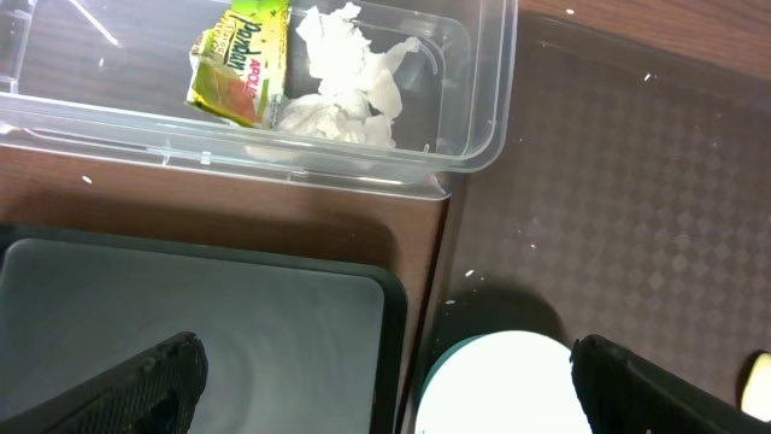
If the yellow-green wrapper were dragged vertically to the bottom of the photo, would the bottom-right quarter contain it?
no

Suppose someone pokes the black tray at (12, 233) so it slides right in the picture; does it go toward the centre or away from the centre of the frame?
toward the centre

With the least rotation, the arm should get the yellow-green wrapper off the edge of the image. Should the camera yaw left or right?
right

